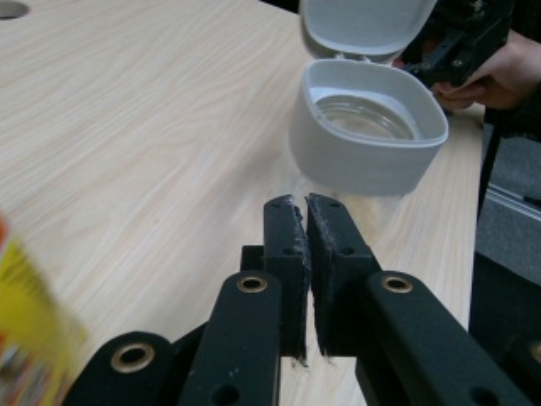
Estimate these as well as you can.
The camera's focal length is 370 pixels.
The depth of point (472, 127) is 392 millimetres.
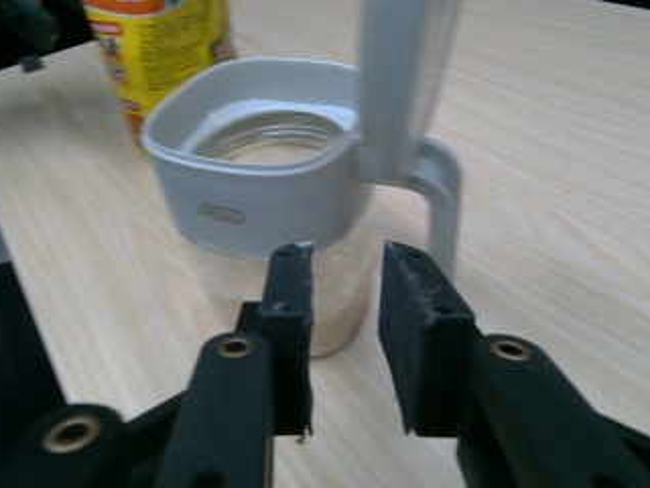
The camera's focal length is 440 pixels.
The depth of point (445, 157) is 153 millimetres.
